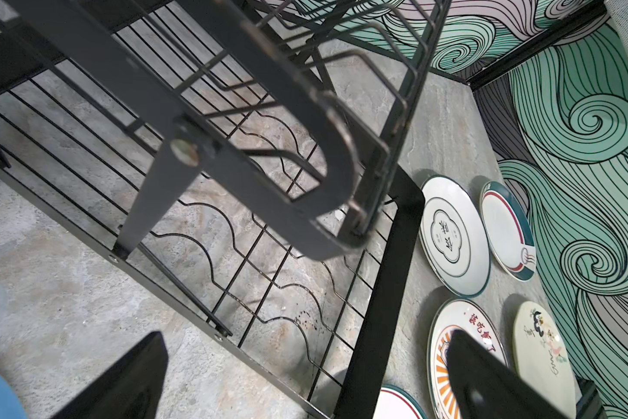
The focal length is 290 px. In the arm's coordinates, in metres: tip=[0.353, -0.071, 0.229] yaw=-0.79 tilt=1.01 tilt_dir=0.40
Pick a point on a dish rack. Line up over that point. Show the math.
Dish rack: pixel (185, 147)
Going straight down, the gripper lands at: (185, 326)
Offset right in the picture ≈ -0.049 m
Offset up in the picture ≈ 0.040 m
Picture right, in the arm's axes = (cos(yaw), sin(yaw)) = (cos(-0.79), sin(-0.79)) = (0.704, -0.710)
Picture up, in the arm's axes = (-sin(yaw), cos(yaw)) = (0.710, 0.704)
Move = offset right · picture right + offset up · picture up = -0.049 · (0.704, -0.710) + 0.040 · (0.710, 0.704) = (-0.006, 0.063) m
Goal = tip + move = (0.353, -0.071) + (-0.006, 0.063) = (0.347, -0.008) m
Distance to move = √((-0.006)² + 0.063²) = 0.063 m
Lined up to begin with (within 0.02 m)? 0.063 ≥ 0.02, so no
